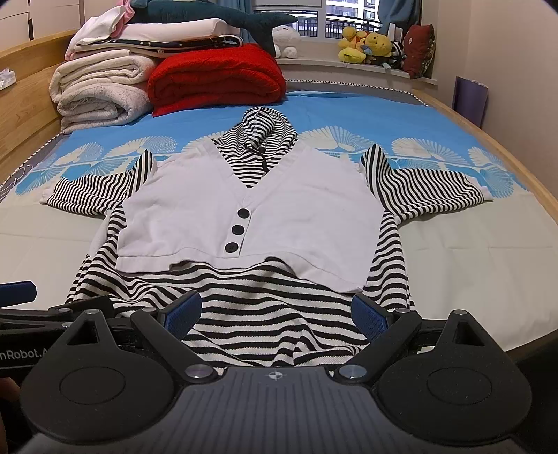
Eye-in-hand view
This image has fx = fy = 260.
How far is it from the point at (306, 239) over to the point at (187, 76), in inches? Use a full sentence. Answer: The actual distance between the point at (306, 239) and the point at (187, 76) is close to 33.7 in.
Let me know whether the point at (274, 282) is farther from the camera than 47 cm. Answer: no
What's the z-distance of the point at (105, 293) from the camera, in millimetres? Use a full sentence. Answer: The z-distance from the camera to the point at (105, 293) is 296 mm.
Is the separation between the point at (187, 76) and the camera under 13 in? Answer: no
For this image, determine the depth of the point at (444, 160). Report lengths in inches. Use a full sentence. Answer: From the viewpoint of this photo, the point at (444, 160) is 24.8 in away.
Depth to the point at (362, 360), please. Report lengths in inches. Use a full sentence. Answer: Seen from the camera, the point at (362, 360) lies at a depth of 2.4 in.
